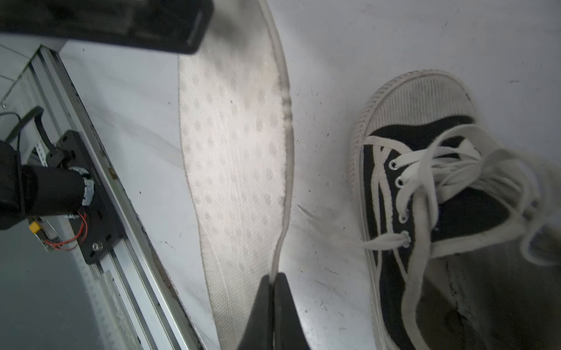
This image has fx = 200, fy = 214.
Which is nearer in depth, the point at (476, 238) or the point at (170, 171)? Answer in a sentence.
Pretty sure it's the point at (476, 238).
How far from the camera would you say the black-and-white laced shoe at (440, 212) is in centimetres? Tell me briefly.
About 11.4 cm from the camera.
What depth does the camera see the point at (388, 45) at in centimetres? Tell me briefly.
Roughly 20.8 cm from the viewpoint.
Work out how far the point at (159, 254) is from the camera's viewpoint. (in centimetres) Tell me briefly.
Looks like 24.8 cm.
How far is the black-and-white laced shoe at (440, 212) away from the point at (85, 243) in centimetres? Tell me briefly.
About 39.3 cm, straight-line.
